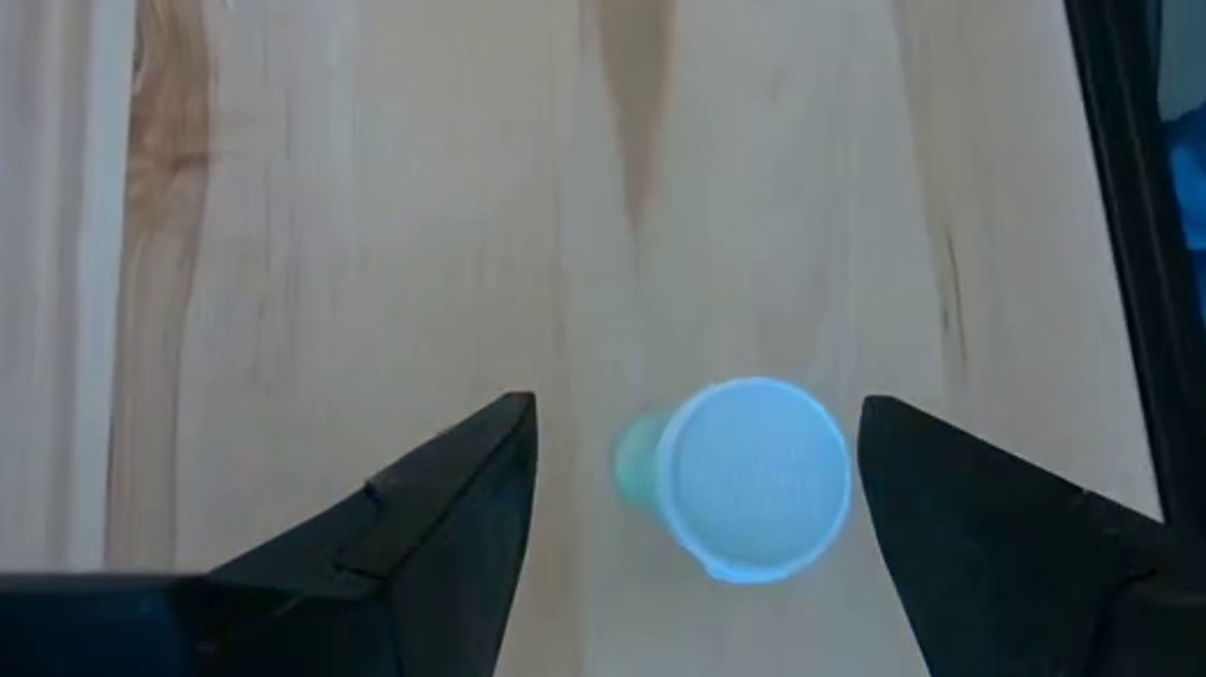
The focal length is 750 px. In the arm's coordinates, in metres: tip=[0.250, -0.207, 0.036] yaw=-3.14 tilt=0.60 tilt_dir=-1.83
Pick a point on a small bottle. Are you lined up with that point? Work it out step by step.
Small bottle: pixel (754, 474)
Spot straight below the gripper: (713, 432)
Offset right in the image ≈ 0.001 m
Offset up in the image ≈ -0.006 m
Image right, in the arm's axes = (cos(yaw), sin(yaw)) = (cos(-3.14), sin(-3.14)) = (-1.000, -0.002)
Image up, in the arm's axes = (-sin(yaw), cos(yaw)) = (0.002, -1.000)
Move = offset right × image right + offset up × image up = 0.001 × (-1.000, -0.002) + (-0.006) × (0.002, -1.000) = (-0.001, 0.006) m
Goal = tip + move = (0.250, -0.207) + (-0.001, 0.006) = (0.249, -0.201) m
Distance to move = √((-0.001)² + 0.006²) = 0.006 m
Lined up (within 0.02 m)? 0.006 < 0.02, so yes
